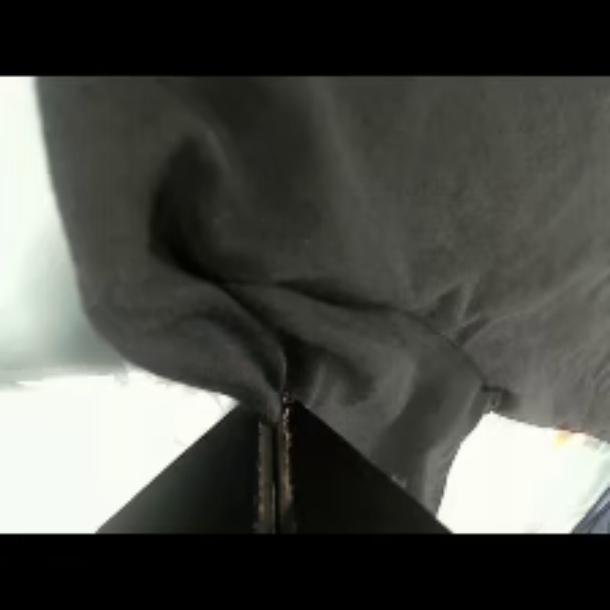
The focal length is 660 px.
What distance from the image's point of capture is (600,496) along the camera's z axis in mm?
662
